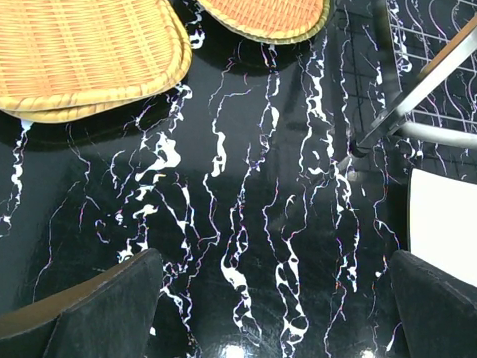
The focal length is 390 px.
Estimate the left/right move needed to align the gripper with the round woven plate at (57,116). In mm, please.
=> 199 millimetres to the left
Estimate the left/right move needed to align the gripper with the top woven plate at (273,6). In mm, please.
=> 14 millimetres to the left
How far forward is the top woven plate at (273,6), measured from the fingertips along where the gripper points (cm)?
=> 41.1 centimetres
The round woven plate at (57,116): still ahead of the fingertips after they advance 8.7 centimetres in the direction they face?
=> yes
